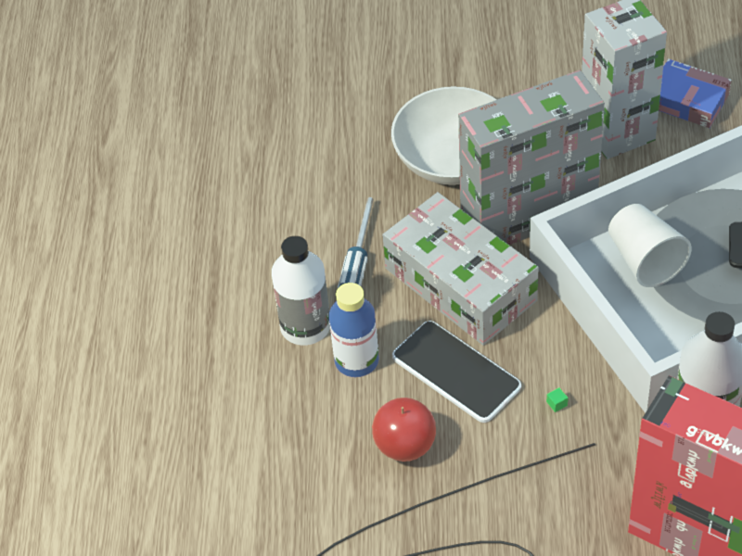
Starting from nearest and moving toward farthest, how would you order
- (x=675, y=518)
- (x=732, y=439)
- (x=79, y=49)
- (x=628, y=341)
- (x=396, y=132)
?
(x=732, y=439)
(x=675, y=518)
(x=628, y=341)
(x=396, y=132)
(x=79, y=49)

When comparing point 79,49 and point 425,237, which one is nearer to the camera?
point 425,237

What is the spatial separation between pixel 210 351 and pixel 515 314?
0.361 meters

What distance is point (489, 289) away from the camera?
6.670 feet

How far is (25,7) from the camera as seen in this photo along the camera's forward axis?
2.464 meters

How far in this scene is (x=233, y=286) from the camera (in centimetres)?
214.1

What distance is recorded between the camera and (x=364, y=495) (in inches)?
76.80

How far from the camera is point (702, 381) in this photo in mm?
1850

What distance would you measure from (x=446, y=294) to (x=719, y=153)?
38.7cm

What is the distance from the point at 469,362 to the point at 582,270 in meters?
0.168

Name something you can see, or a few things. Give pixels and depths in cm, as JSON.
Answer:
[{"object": "block", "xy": [556, 399], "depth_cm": 199.4}, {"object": "cup", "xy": [648, 245], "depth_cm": 202.9}]

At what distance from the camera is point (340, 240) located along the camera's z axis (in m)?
2.176

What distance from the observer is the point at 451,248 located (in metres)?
2.073

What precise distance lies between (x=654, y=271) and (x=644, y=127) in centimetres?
22.2

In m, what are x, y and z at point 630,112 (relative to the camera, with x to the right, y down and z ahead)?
(0.319, -0.204, 2.182)

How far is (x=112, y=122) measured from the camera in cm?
232.0

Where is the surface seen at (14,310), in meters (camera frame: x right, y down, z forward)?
(-0.429, 0.040, 2.136)

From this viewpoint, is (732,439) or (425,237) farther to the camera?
(425,237)
